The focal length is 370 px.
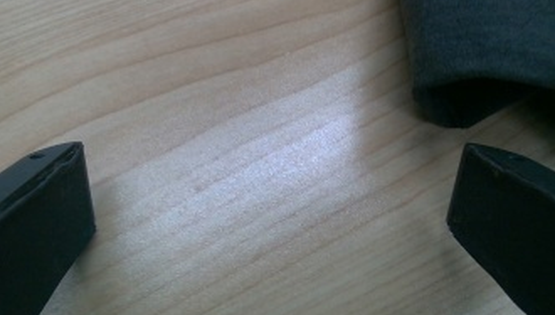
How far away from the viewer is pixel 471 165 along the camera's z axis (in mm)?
84

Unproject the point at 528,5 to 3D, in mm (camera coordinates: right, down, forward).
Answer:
(67, -41, 104)

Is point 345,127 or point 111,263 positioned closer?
point 111,263

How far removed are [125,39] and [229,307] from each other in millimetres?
89

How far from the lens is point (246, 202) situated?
10.3cm

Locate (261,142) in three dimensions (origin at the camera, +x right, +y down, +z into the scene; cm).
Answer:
(-0.5, -0.5, 11.0)

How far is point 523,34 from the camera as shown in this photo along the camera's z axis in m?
0.100

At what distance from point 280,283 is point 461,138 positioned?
0.073m

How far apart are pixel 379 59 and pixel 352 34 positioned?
0.51 inches

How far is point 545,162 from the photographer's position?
0.120 meters

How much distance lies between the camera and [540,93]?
12.9cm

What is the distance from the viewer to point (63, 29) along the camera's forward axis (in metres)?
0.114

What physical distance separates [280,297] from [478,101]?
84mm

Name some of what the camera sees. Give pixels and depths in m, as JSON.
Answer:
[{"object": "dark cloth", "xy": [503, 26], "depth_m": 0.101}]

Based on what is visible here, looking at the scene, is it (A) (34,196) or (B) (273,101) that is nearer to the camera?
(A) (34,196)

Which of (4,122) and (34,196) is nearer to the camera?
(34,196)

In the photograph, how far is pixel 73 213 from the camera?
0.246ft

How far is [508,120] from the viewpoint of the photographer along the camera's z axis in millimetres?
124
